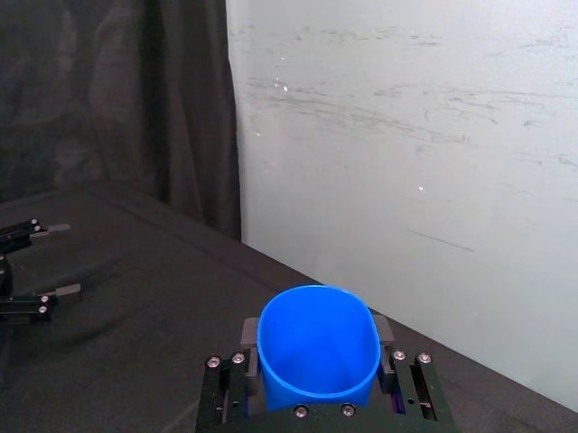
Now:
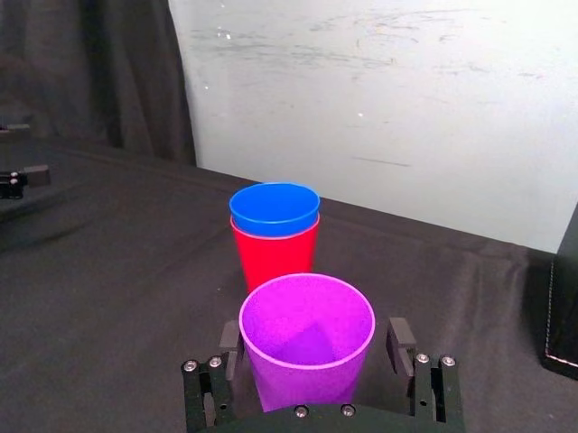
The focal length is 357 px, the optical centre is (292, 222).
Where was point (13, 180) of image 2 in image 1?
[43, 308]
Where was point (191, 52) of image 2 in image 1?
[247, 99]
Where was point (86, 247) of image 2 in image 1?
[114, 360]
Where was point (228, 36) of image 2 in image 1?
[285, 88]
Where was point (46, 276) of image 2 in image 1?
[68, 404]
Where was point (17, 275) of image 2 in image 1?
[39, 397]
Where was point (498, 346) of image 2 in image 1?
out of view
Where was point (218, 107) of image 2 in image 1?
[268, 156]
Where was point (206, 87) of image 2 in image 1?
[258, 134]
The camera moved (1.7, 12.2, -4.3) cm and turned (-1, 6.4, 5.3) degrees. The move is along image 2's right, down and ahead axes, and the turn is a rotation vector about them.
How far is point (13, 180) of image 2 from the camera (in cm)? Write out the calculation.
Same point in image 1: (43, 308)
Lens distortion: small
Without the rotation = (43, 308) rotated by (1, -6.4, -5.3) degrees = (-10, 335)
Parallax in y = 335 − 180 = 155 px
Pixels from centre = 335 − 222 = 113 px
Depth = (focal length × move down − pixels from centre × move ahead) ÷ parallax = (357 × 12.2 − 113 × (-4.3)) ÷ 155 = (4355.4 − (-485.9)) ÷ 155 = 4841.3 ÷ 155 = 31.2 cm
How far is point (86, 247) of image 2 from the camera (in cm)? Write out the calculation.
Same point in image 1: (114, 360)
Lens distortion: small
Without the rotation = (114, 360) rotated by (1, -6.4, -5.3) degrees = (77, 380)
Parallax in y = 380 − 247 = 133 px
Pixels from centre = 380 − 222 = 158 px
Depth = (focal length × move down − pixels from centre × move ahead) ÷ parallax = (357 × 12.2 − 158 × (-4.3)) ÷ 133 = (4355.4 − (-679.4)) ÷ 133 = 5034.8 ÷ 133 = 37.9 cm
